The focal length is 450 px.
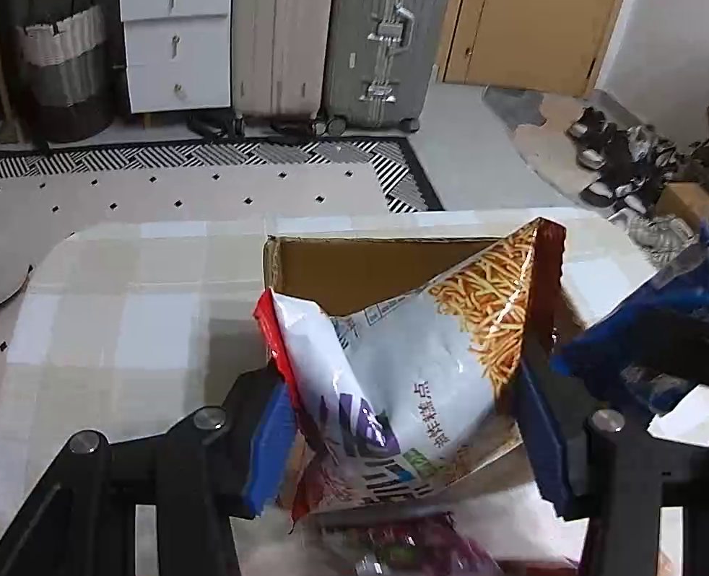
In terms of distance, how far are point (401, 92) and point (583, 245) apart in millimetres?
1202

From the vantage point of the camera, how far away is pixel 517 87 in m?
2.272

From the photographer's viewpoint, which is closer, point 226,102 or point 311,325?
point 311,325

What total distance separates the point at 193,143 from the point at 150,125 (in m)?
0.260

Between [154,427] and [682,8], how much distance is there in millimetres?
2702

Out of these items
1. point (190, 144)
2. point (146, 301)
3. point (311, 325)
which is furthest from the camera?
point (190, 144)

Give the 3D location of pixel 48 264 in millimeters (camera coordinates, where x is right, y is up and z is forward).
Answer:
(-379, 11, 452)

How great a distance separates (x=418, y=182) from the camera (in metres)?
1.494

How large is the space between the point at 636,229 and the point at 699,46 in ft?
4.042

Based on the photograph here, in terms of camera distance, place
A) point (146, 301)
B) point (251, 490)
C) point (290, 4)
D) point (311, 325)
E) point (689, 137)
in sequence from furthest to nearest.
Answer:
point (689, 137) → point (290, 4) → point (146, 301) → point (311, 325) → point (251, 490)

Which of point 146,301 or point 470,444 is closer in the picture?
point 470,444

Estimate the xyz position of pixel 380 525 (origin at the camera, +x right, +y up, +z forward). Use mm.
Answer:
(14, -186, 308)

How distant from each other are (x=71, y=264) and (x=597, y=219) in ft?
2.469

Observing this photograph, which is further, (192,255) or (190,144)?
(190,144)

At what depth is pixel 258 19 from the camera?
4.206ft

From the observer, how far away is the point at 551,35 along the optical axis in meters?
2.009

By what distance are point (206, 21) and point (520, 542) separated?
63.53 inches

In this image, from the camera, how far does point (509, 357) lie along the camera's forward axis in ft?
0.354

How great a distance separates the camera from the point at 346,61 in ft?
4.694

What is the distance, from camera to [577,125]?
192.3cm

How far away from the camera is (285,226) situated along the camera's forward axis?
0.543 m

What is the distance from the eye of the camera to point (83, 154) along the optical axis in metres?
1.428

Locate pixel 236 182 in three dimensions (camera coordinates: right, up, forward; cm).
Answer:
(-39.1, 33.1, 138.7)
